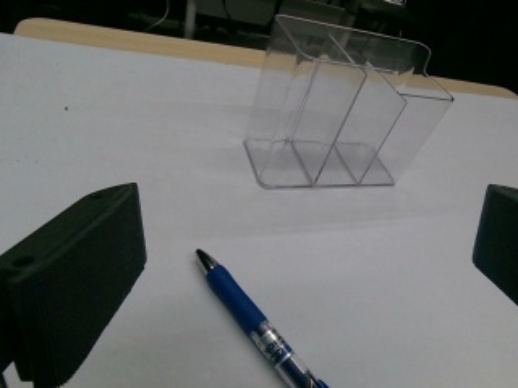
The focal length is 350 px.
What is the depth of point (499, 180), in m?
0.368
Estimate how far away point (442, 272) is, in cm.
24.8
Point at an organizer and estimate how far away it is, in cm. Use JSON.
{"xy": [352, 104], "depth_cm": 22.1}
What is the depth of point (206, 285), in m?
0.190
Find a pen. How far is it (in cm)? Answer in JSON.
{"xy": [271, 343], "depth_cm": 16.7}
